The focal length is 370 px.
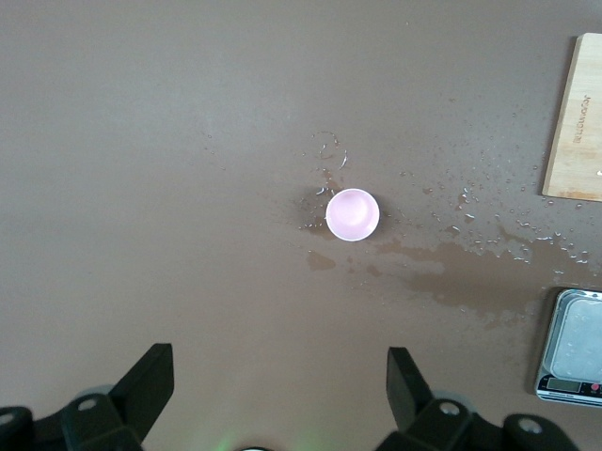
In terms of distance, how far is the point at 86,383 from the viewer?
2.304ft

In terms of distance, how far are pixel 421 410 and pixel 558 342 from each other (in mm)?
625

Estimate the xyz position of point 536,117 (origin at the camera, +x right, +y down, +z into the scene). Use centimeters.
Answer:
(36.4, -17.5, 56.6)

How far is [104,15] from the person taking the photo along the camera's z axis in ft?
1.896

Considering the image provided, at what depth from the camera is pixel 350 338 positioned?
25.69 inches

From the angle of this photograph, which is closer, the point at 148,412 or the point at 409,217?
the point at 148,412

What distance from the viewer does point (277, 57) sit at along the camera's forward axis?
1.883 feet

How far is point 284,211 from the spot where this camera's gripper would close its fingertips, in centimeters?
46.4

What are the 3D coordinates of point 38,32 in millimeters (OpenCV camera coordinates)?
(-432, -321, 589)

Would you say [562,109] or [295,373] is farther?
[295,373]

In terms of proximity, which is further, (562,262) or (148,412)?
(562,262)

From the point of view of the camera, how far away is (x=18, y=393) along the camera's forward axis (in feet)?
2.342

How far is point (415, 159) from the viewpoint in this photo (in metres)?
0.589

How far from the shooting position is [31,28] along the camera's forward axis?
588 millimetres

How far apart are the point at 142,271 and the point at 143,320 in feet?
0.316

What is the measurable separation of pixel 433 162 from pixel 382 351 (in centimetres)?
34.2

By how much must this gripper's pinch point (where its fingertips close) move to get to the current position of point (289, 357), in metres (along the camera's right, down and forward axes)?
(-0.017, 0.172, 0.502)

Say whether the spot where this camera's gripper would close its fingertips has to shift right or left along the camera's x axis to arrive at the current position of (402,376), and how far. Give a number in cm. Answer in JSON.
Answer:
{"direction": "right", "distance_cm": 4.4}

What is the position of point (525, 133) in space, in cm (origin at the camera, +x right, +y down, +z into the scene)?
(35.0, -15.1, 57.1)

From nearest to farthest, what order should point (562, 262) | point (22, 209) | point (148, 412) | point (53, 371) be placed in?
1. point (148, 412)
2. point (562, 262)
3. point (22, 209)
4. point (53, 371)

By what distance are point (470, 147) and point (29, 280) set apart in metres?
0.813

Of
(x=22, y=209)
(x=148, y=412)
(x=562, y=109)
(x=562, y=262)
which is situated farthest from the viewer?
(x=22, y=209)

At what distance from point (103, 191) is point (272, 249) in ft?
1.019

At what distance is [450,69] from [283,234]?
37.1 centimetres

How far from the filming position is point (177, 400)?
0.697 meters

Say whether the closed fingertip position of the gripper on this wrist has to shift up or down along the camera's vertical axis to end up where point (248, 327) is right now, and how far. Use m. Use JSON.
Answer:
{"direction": "down", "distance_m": 0.115}

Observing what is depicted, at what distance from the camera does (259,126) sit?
1.952 ft
